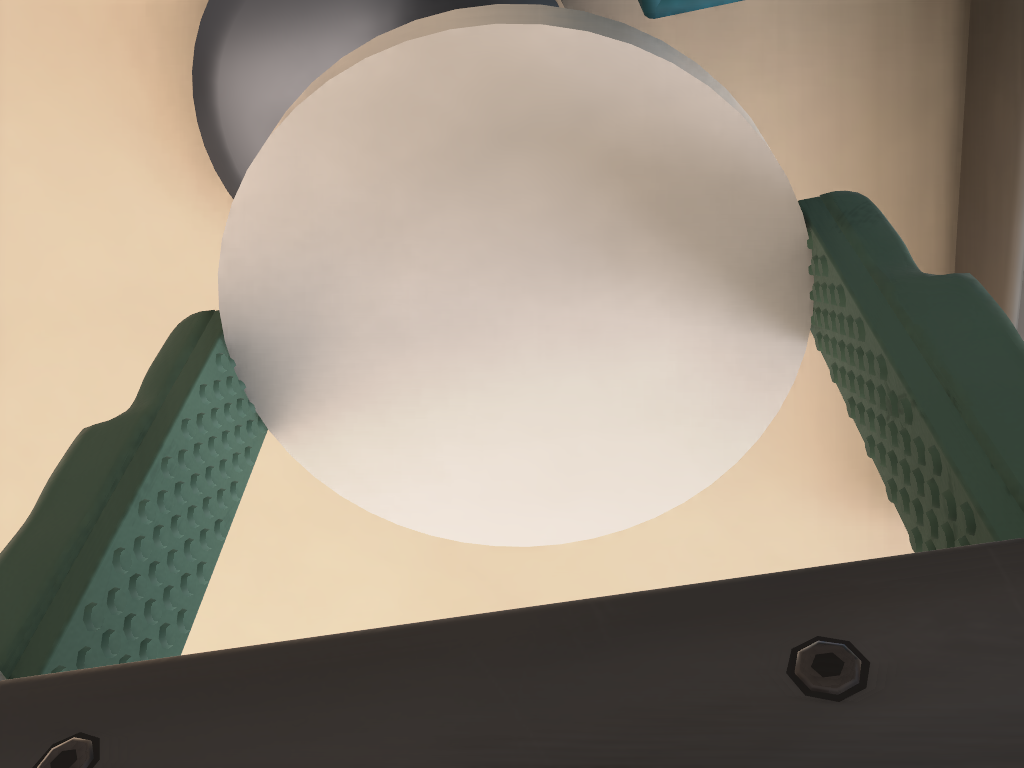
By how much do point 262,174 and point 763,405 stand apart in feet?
0.270

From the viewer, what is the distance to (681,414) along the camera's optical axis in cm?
15.1

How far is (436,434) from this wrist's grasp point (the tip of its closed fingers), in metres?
0.024

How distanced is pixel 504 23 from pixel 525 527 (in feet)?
0.274

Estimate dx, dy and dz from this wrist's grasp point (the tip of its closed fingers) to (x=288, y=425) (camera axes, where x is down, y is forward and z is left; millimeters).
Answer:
(19, 1, 37)

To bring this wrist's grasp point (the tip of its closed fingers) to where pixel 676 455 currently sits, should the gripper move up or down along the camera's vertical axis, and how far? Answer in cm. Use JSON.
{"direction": "down", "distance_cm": 2.4}

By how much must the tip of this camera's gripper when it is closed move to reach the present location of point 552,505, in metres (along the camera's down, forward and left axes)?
(0.033, 0.009, -0.006)

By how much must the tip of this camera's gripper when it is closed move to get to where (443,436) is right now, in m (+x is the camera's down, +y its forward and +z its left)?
(0.020, 0.002, 0.012)

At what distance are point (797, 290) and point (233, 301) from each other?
0.083 metres

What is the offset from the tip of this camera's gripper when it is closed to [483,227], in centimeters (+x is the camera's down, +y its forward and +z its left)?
(-1.0, -1.9, 0.5)

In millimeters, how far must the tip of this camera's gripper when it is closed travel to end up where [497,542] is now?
42

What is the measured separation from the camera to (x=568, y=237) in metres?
0.134

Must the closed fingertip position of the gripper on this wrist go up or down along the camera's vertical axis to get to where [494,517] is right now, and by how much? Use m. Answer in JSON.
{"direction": "down", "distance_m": 0.035}

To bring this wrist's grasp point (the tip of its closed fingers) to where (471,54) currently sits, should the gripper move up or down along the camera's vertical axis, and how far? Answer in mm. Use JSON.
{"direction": "up", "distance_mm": 30}

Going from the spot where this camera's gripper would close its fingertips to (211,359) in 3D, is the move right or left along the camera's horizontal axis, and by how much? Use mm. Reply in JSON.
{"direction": "left", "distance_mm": 45}

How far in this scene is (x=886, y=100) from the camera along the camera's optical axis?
0.234 m

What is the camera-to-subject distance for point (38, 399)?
0.288m

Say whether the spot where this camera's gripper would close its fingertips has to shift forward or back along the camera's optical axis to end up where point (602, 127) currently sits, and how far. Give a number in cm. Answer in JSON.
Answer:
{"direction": "back", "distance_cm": 2.7}

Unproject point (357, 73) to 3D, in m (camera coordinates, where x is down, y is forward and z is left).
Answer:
(-0.040, 0.122, 0.020)

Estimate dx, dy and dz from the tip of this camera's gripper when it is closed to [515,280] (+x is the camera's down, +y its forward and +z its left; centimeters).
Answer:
(-0.3, -1.4, 0.0)
